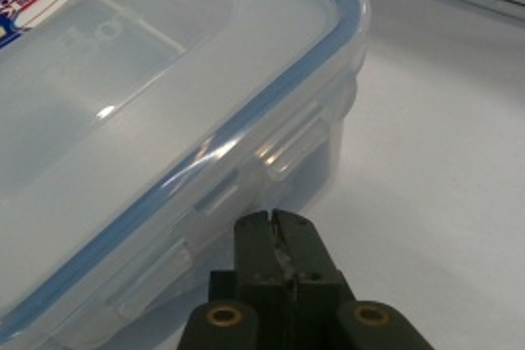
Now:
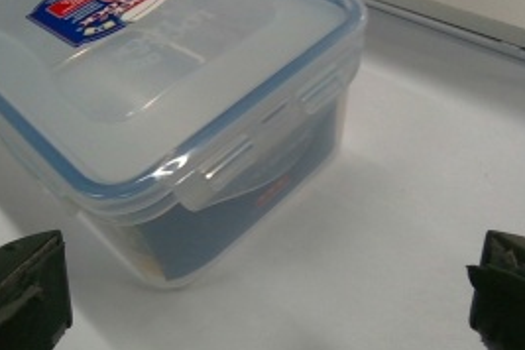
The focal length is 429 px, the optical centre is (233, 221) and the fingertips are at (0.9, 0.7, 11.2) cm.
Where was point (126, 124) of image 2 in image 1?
[5, 215]
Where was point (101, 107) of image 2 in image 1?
out of view
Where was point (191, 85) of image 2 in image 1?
[97, 150]
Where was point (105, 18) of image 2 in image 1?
out of view
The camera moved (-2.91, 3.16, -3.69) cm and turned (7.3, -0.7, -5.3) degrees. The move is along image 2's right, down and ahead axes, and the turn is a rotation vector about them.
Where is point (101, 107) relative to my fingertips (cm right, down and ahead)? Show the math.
Match in image 1: out of view, so can't triangulate
Estimated depth ≈ 14.1 cm
Right of the camera = (x - centre x) * depth / focal length = (101 - 233) * 14.1 / 429 = -4.3 cm
Down from the camera = (y - centre y) * depth / focal length = (107 - 221) * 14.1 / 429 = -3.7 cm
Offset = (right, down, depth) - fingertips = (-4.3, -3.7, 14.1) - (0.9, 0.7, 11.2) = (-5.2, -4.4, 2.9) cm
Would the fingertips close on that exact spot? no
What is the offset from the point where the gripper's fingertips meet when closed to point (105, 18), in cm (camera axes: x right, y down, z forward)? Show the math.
Match in image 1: out of view, so can't triangulate
Estimated depth ≈ 16.6 cm
Right of the camera = (x - centre x) * depth / focal length = (105 - 233) * 16.6 / 429 = -5.0 cm
Down from the camera = (y - centre y) * depth / focal length = (18 - 221) * 16.6 / 429 = -7.9 cm
Offset = (right, down, depth) - fingertips = (-5.0, -7.9, 16.6) - (0.9, 0.7, 11.2) = (-5.9, -8.6, 5.4) cm
Would the fingertips close on that exact spot? no
